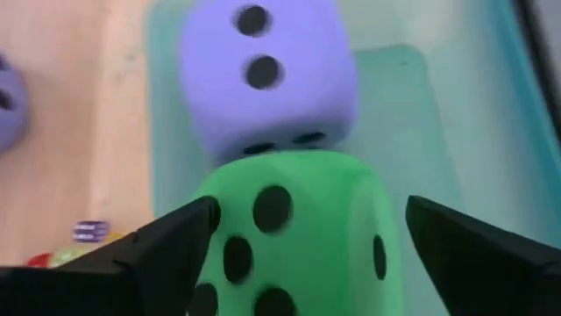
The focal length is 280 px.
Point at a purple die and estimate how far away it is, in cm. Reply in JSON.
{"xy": [269, 71], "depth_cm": 12.3}
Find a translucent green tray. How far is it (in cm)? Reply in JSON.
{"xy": [452, 135], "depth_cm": 19.3}
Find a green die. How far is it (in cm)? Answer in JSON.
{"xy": [304, 260], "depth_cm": 9.2}
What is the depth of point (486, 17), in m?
0.212
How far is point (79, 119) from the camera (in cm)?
21.3
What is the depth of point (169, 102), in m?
0.212
